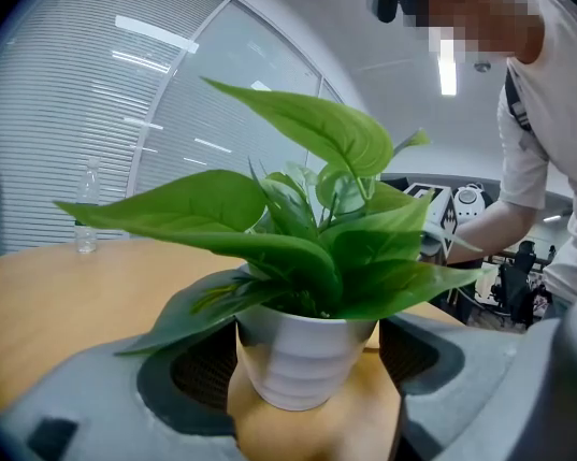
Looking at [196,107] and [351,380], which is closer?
[351,380]

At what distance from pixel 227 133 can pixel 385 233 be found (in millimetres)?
1041

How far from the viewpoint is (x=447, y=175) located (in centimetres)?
185.5

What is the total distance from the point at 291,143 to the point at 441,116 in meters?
2.541

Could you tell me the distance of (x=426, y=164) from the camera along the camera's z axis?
211.5 cm

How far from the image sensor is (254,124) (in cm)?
95.8

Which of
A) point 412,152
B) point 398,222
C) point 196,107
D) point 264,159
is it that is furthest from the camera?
point 412,152

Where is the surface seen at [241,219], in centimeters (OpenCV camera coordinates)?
(-3.2, -0.7, 10.9)

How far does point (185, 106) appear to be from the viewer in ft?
2.184

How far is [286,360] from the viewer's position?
0.269 feet

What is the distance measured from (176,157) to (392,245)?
94.8 centimetres

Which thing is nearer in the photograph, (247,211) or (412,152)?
(247,211)

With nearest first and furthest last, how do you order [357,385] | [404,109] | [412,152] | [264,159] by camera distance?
[357,385] < [264,159] < [404,109] < [412,152]

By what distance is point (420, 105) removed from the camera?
167.4cm

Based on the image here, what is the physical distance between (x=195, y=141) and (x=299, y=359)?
0.991 m

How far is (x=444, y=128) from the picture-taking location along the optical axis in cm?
161.0

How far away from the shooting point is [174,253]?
44.4 cm

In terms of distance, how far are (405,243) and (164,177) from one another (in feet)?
3.057

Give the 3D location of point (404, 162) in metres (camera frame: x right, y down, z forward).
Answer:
(2.076, -1.278, 2.401)

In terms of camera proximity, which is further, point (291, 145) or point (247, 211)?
point (291, 145)

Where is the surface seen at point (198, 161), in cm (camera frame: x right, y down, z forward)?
(-47.7, -35.9, 77.9)

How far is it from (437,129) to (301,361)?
10.783 ft

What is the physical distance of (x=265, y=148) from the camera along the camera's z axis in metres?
1.053
